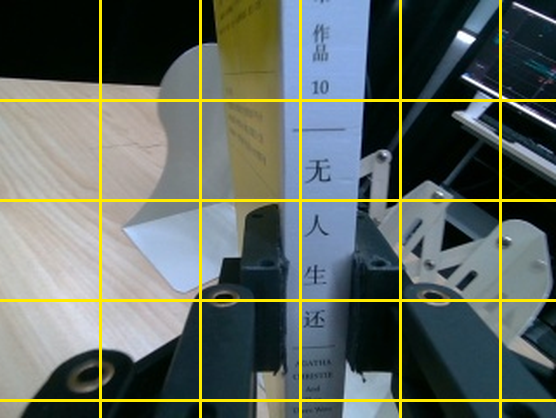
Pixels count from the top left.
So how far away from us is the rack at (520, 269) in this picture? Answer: 284 millimeters
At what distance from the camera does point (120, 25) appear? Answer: 1296 millimeters
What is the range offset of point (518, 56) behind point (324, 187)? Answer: 1607 millimeters
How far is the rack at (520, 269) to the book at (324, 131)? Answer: 280 millimeters
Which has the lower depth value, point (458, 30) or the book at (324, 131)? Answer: the book at (324, 131)
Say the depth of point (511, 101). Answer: 1726 millimeters
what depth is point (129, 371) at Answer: 55 millimeters
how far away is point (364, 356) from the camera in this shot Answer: 80 millimeters
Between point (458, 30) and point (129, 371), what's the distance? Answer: 2129 millimeters
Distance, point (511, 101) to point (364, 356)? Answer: 2018 millimeters
